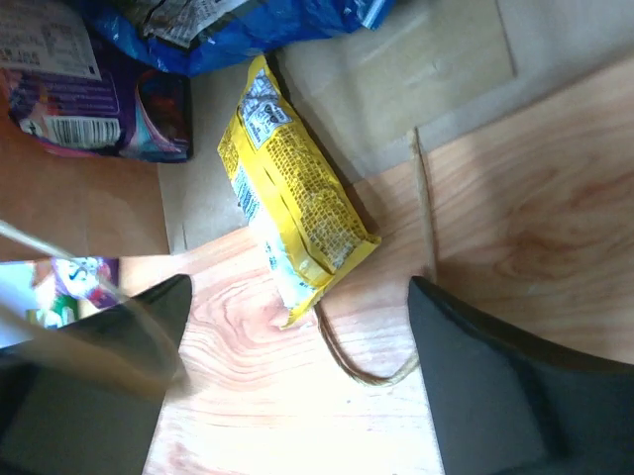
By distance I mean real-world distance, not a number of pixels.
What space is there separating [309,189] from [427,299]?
0.224 feet

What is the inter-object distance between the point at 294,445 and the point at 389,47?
199 millimetres

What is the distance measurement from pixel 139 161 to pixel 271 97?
0.460 feet

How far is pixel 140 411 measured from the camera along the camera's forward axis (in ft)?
0.343

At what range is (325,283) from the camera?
6.27 inches

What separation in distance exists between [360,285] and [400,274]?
21mm

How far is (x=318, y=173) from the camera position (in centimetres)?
16.6

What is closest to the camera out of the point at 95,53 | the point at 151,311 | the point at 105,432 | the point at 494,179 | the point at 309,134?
the point at 105,432

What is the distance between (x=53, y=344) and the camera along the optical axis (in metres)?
0.080

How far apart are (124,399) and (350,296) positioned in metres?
0.103

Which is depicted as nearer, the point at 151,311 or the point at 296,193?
the point at 151,311

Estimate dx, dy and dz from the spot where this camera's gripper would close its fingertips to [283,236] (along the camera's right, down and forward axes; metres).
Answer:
(-0.007, -0.019, 0.023)

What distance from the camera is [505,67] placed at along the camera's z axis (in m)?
0.126

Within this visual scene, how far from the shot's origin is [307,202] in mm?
162

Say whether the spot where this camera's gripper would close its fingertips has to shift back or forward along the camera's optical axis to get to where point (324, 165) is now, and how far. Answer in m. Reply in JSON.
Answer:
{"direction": "forward", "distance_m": 0.019}

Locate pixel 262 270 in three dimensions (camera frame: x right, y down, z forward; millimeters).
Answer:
(-30, 20, 219)

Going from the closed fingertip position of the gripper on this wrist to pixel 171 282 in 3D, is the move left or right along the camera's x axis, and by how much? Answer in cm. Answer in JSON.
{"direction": "left", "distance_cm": 4.3}

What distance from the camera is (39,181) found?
0.213 m

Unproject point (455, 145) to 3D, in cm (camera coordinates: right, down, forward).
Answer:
(5.2, -3.3, 14.1)

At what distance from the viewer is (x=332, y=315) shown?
7.22 inches

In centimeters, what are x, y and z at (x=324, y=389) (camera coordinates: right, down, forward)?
(0.5, 7.5, 18.8)

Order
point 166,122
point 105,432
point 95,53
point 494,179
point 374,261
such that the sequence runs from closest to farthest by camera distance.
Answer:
point 105,432 < point 494,179 < point 374,261 < point 95,53 < point 166,122

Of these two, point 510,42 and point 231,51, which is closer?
point 510,42

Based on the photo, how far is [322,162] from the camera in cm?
16.9

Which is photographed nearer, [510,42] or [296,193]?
[510,42]

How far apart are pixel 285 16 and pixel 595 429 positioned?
0.503ft

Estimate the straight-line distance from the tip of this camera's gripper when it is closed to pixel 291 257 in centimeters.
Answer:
2.2
